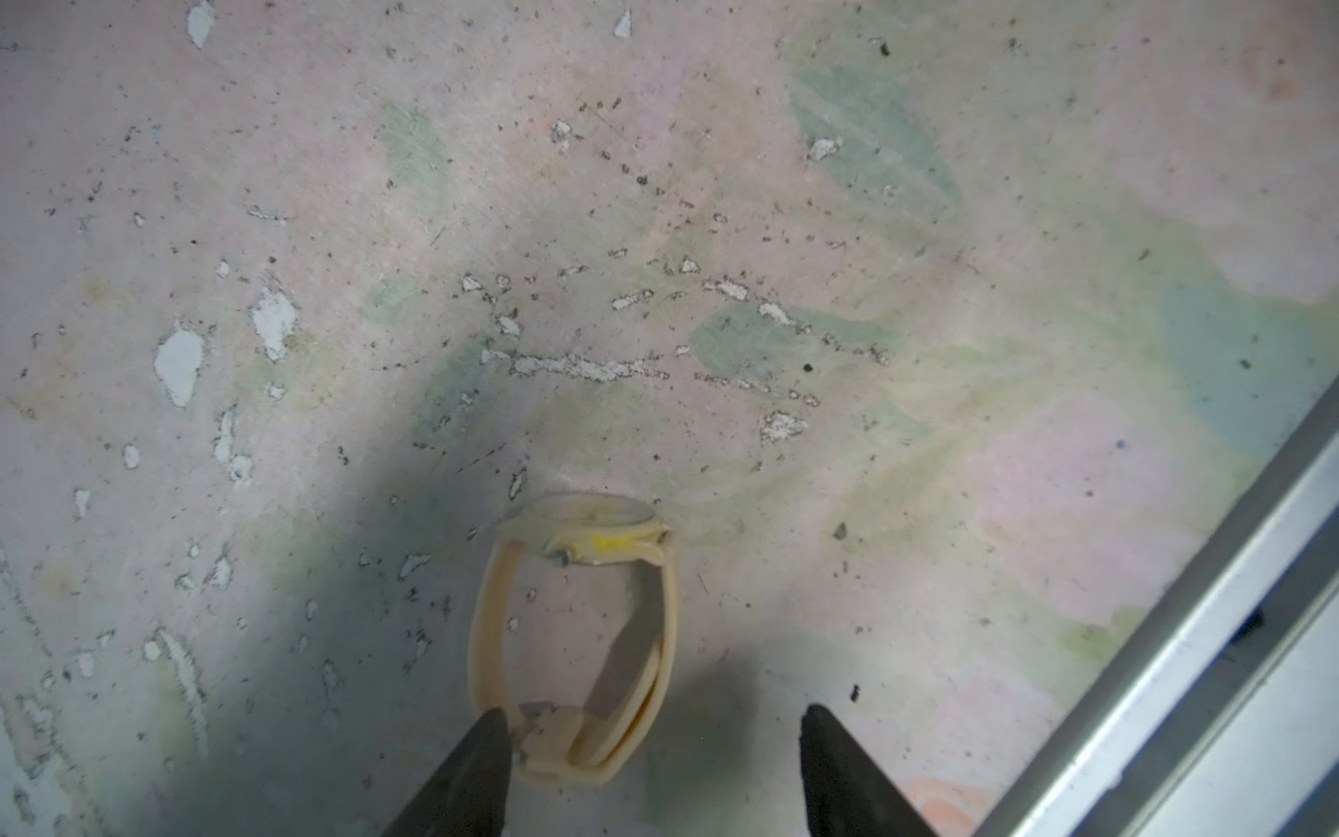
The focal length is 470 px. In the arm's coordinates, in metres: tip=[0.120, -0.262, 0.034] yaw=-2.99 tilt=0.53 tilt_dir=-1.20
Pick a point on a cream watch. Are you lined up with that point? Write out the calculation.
Cream watch: at (594, 538)
Where the gripper would land: (665, 670)
Offset right in the image ≈ -0.019 m
Offset up in the image ≈ 0.030 m
Image right, in the arm's axes = (cos(yaw), sin(yaw)) = (cos(-2.99), sin(-2.99)) = (-0.989, -0.151)
Image up, in the arm's axes = (-sin(yaw), cos(yaw)) = (0.151, -0.989)
Move = offset right × image right + offset up × image up = -0.019 × (-0.989, -0.151) + 0.030 × (0.151, -0.989) = (0.023, -0.027) m
Goal = tip + move = (0.120, -0.262) + (0.023, -0.027) = (0.143, -0.289) m
Distance to move = √(0.023² + (-0.027)²) = 0.035 m
Lined up (within 0.02 m)? 0.035 ≥ 0.02, so no
